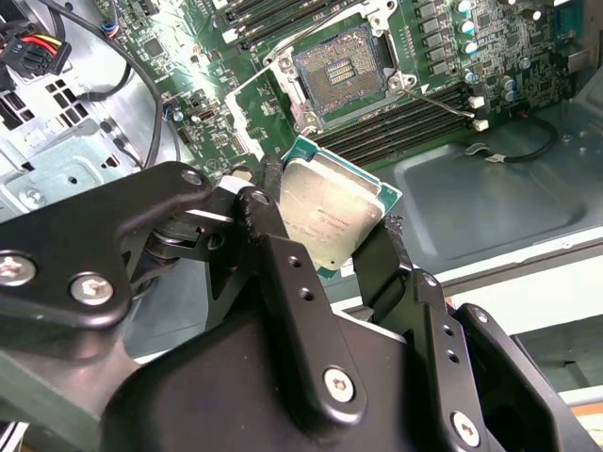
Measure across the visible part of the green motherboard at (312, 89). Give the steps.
Physical size ≈ 32.1 cm
Edge pixels: (160, 89), (570, 89)
Size in the image = 570 - 160 = 410 px
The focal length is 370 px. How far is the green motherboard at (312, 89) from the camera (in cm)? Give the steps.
Depth = focal length × physical size / size in the image = 370 × 32.1 / 410 = 29.0 cm
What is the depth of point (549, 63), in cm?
27.6
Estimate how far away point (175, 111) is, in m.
0.305
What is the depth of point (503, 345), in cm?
10.0
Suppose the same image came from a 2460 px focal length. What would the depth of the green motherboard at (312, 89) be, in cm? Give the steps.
Depth = focal length × physical size / size in the image = 2460 × 32.1 / 410 = 192.6 cm
